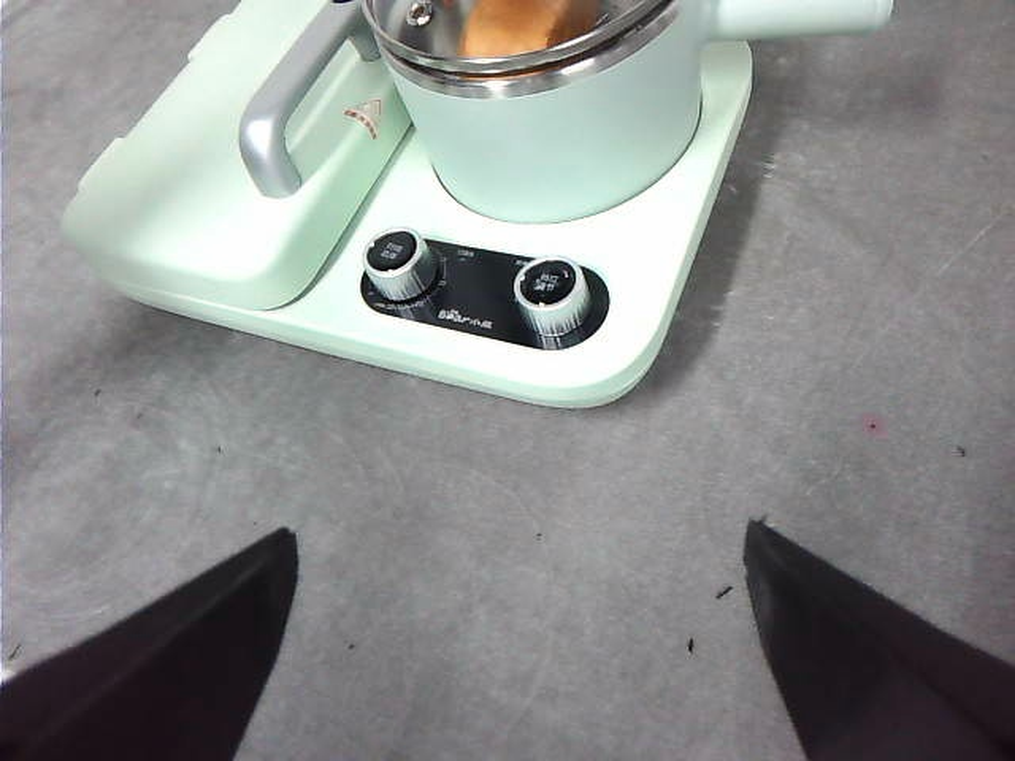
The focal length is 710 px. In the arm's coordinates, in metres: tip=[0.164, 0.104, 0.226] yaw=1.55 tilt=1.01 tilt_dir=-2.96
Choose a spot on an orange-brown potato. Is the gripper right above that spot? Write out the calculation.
Orange-brown potato: pixel (508, 24)
Where the gripper would land: (668, 737)
Gap right in the picture ≈ -0.026 m
Gap up in the picture ≈ 0.273 m
Picture right, in the arm's axes = (cos(yaw), sin(yaw)) = (cos(1.55), sin(1.55)) = (0.021, 1.000)
Picture up, in the arm's axes = (-sin(yaw), cos(yaw)) = (-1.000, 0.021)
Move = gap right × picture right + gap up × picture up = -0.026 × (0.021, 1.000) + 0.273 × (-1.000, 0.021) = (-0.274, -0.020) m
Target = tip + move = (0.164, 0.104) + (-0.274, -0.020) = (-0.110, 0.084) m
Distance to move = √((-0.274)² + (-0.020)²) = 0.275 m
Lined up (within 0.02 m)? 0.275 ≥ 0.02, so no
